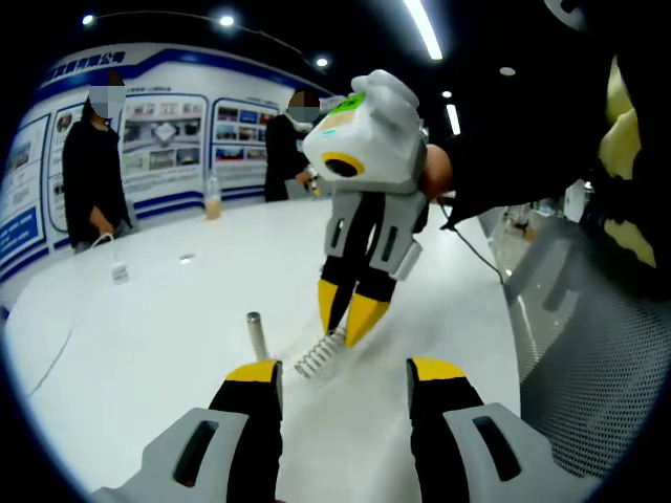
What is the distance between the camera and pixel (494, 405)?
A: 50 millimeters
B: 12 millimeters
C: 31 millimeters
D: 19 millimeters
A
how far apart pixel (210, 334) and pixel (192, 208)
A: 4557 millimeters
B: 9683 millimeters
C: 2144 millimeters
C
Which is nearer in depth, pixel (210, 334) or pixel (364, 147)?
A: pixel (210, 334)
B: pixel (364, 147)
B
Pixel (192, 208) — depth?
A: 3708 millimeters
B: 1800 millimeters
C: 15737 millimeters
D: 7639 millimeters
B
Taking pixel (201, 282) as the closer one, how much farther is pixel (239, 239)?
A: 228 millimeters
B: 486 millimeters
C: 1037 millimeters
D: 107 millimeters
A
Depth of pixel (290, 348) from the viewer?
A: 450 millimeters
B: 133 millimeters
C: 200 millimeters
D: 300 millimeters
C
Taking depth into account, what's the distance between pixel (201, 282) and pixel (290, 348)?
A: 355 millimeters
B: 585 millimeters
C: 131 millimeters
D: 216 millimeters
D
